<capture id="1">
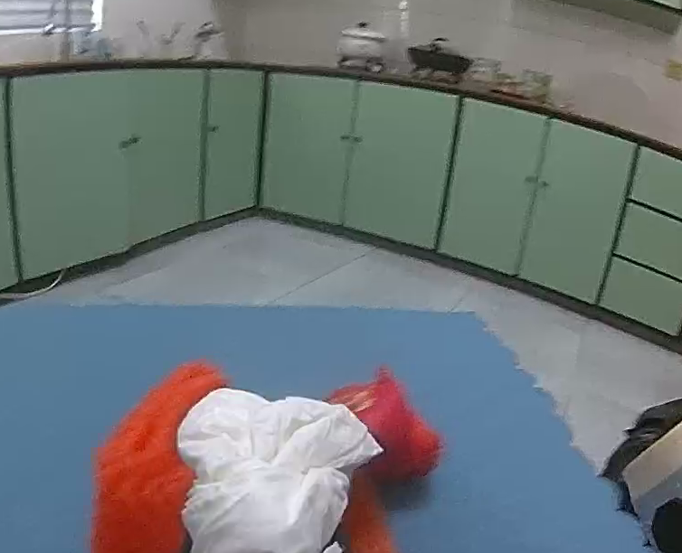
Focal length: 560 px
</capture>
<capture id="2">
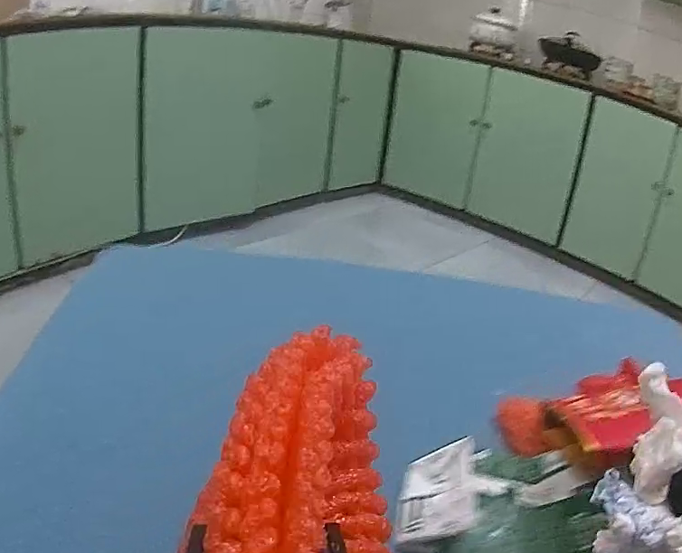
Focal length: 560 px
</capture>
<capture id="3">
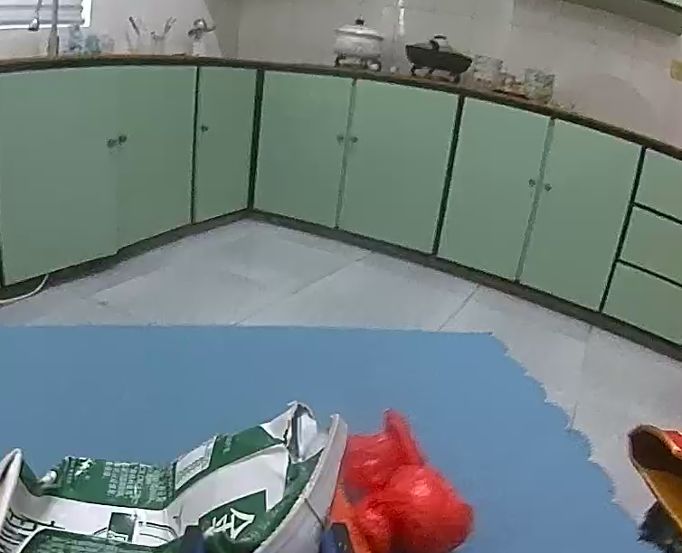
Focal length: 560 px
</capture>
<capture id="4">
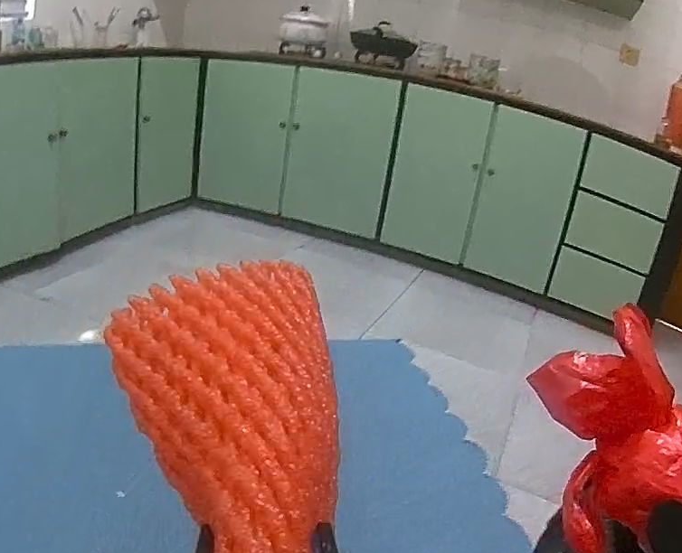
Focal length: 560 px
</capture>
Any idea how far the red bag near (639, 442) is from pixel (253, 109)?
~2.36 m
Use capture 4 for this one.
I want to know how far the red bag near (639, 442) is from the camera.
~0.17 m
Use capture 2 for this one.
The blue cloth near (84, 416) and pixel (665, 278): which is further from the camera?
pixel (665, 278)
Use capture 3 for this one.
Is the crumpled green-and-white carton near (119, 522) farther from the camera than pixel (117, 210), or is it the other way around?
pixel (117, 210)
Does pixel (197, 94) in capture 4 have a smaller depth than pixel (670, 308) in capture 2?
no
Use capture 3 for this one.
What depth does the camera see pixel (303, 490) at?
~0.11 m
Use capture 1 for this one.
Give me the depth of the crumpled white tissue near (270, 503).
~0.10 m
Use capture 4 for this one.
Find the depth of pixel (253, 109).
~2.34 m
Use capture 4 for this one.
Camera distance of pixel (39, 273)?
~1.71 m
